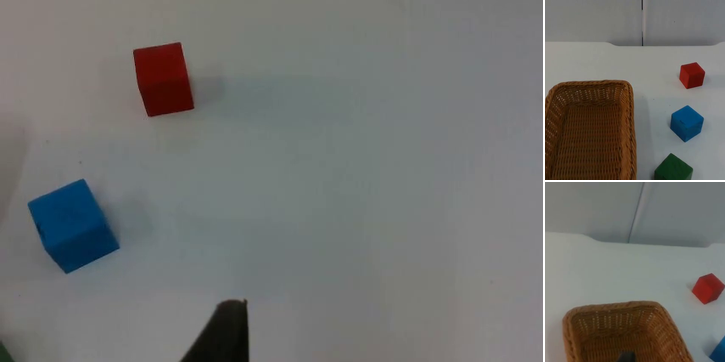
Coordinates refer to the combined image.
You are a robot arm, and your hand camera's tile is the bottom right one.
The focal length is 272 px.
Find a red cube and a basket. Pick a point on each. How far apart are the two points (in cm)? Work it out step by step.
Red cube: pixel (709, 288), depth ~ 64.1 cm
Basket: pixel (572, 328), depth ~ 43.7 cm
Offset in the image plane ~ 27.6 cm
Depth offset = 64.1 - 43.7 = 20.4 cm
Straight-line distance = sqrt(offset in the image plane**2 + depth offset**2) = sqrt(27.6**2 + 20.4**2) = 34.3 cm
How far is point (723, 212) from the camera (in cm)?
81.5
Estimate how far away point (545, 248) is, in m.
0.647
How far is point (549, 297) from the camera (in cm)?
54.6
